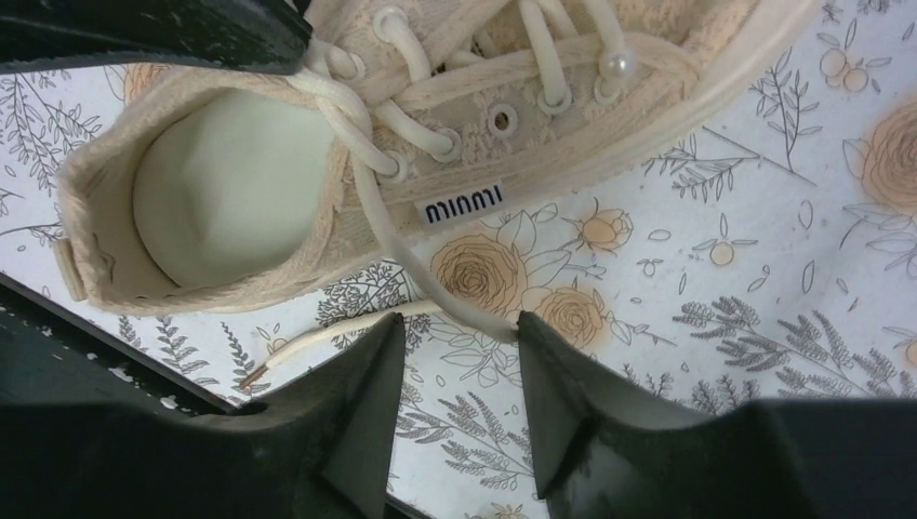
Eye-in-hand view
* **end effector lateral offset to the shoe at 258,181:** 6.3 centimetres to the left.
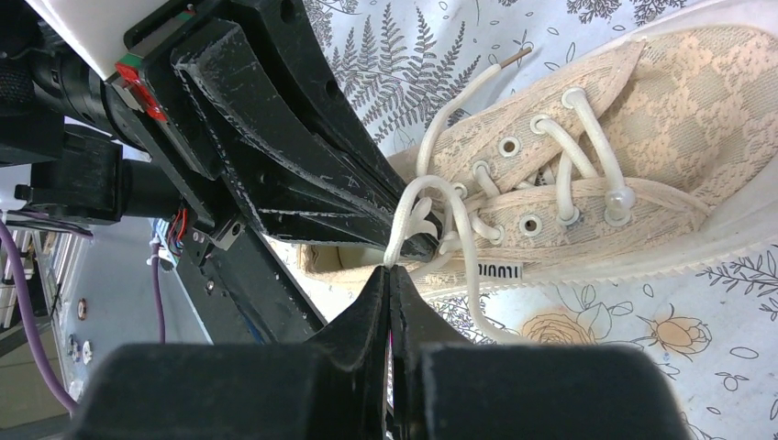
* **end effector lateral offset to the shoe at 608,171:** 8.0 centimetres to the right.
